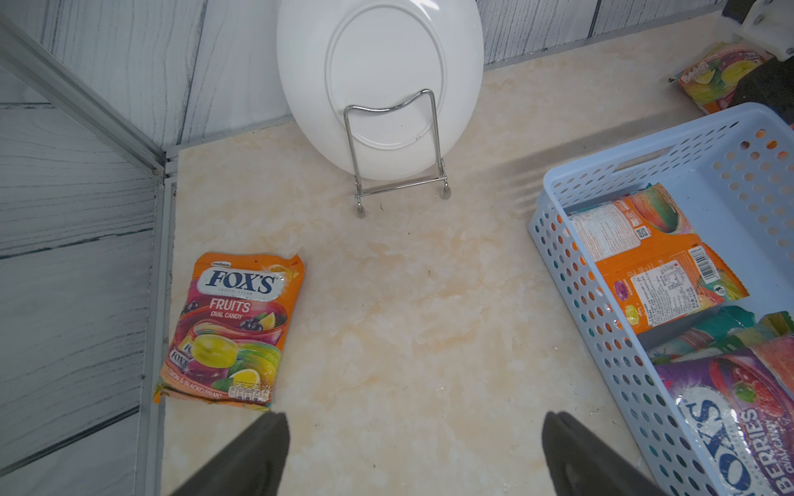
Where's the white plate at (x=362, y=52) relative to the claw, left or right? I'm going with left.
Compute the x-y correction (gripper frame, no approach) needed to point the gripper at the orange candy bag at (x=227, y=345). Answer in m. The alignment correction needed for the orange candy bag at (x=227, y=345) in the gripper's frame is 0.186 m left and 0.114 m down.
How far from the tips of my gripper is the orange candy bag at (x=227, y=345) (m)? The fingertips are 0.270 m from the orange candy bag at (x=227, y=345).
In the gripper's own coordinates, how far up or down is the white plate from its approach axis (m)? Target offset 0.131 m up.
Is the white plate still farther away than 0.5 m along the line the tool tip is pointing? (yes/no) no
